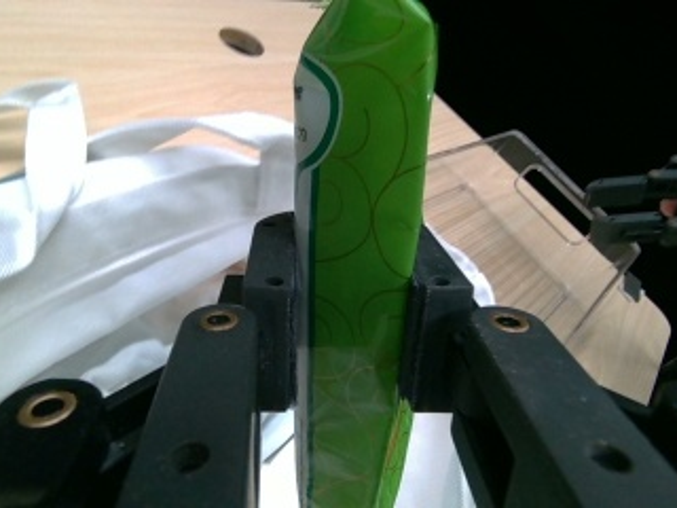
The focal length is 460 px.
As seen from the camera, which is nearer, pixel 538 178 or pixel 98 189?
pixel 98 189

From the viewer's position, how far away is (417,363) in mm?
88

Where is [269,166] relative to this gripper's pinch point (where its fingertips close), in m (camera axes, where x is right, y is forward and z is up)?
(-0.034, 0.101, 0.043)

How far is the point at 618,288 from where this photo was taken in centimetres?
52.8

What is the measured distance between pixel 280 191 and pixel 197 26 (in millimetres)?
322

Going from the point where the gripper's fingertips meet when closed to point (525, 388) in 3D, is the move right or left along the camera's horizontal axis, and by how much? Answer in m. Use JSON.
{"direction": "right", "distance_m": 0.023}

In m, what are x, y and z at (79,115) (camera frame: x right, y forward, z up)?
(-0.123, 0.209, 0.066)

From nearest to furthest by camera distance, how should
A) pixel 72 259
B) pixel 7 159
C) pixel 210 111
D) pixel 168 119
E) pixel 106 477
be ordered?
pixel 106 477 → pixel 72 259 → pixel 168 119 → pixel 7 159 → pixel 210 111

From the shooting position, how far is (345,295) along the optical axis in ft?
0.283

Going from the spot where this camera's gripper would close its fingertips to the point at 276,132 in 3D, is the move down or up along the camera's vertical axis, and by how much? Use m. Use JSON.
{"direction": "up", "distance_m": 0.055}

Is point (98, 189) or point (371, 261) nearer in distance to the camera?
point (371, 261)

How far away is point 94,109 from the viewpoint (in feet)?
1.052

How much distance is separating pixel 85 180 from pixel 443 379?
0.168 meters

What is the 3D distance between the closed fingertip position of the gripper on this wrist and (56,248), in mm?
123

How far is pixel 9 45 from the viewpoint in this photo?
0.316m

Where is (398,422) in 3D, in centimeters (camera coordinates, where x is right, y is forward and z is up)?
(1.3, 9.8, -3.5)

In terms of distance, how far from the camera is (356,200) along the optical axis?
0.080 metres

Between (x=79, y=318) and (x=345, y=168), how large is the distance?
0.156 m

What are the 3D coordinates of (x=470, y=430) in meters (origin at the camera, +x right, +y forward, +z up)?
(0.022, 0.078, -0.029)

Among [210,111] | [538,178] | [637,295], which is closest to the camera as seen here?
[210,111]

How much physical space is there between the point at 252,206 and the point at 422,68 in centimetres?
16.4

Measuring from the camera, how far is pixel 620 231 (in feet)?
1.099

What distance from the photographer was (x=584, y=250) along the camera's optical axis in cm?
46.7

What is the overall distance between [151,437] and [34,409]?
0.062 ft

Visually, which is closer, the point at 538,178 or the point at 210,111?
the point at 210,111

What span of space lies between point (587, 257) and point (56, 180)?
46.0 centimetres

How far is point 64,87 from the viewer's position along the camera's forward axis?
243 millimetres
